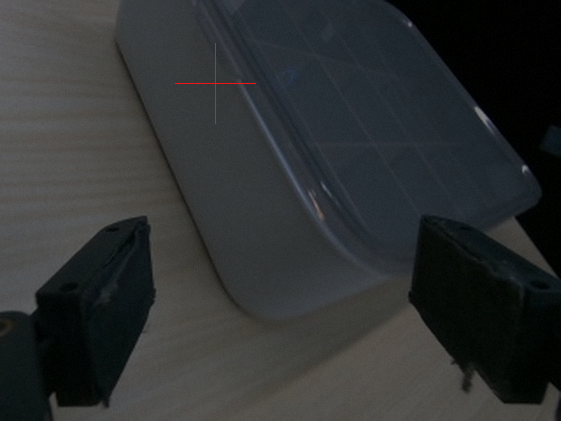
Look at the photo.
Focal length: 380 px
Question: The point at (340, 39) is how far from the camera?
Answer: The depth of the point at (340, 39) is 31.1 cm.

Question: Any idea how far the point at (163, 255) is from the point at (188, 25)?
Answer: The Euclidean distance from the point at (163, 255) to the point at (188, 25) measures 10.9 cm.

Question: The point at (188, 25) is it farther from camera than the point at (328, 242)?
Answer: Yes

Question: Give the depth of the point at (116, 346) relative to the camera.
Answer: The point at (116, 346) appears at a camera distance of 7.5 cm.

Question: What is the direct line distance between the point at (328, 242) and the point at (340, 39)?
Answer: A string stretched from the point at (328, 242) to the point at (340, 39) would measure 23.0 cm.

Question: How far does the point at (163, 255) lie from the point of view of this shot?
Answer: The point at (163, 255) appears at a camera distance of 18.2 cm.

